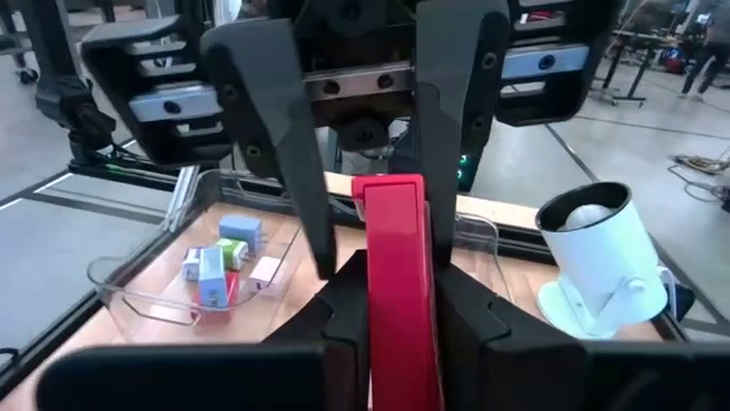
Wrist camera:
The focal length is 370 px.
### How far is pixel 664,63 from where the picture was taken?
(A) 1006.3 cm (B) 544.3 cm
B

### Quick one: depth of pixel 598,270?
(A) 90.7 cm (B) 20.3 cm (C) 42.9 cm (D) 9.6 cm
C

### How much distance separates the camera from pixel 618,303?
(A) 20.7 cm (B) 43.4 cm
B

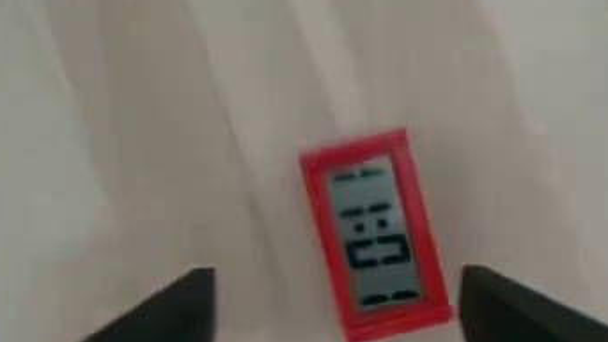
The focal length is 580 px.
### How far is pixel 23,295 from where the picture was taken?
(A) 13.1 cm (B) 8.9 cm (C) 19.3 cm
C

### Quick one: depth of pixel 84,107?
(A) 19.6 cm (B) 10.8 cm
A

### How much distance separates the camera from pixel 358,245?
(A) 27.5 cm (B) 8.0 cm (C) 18.3 cm (D) 12.1 cm
C

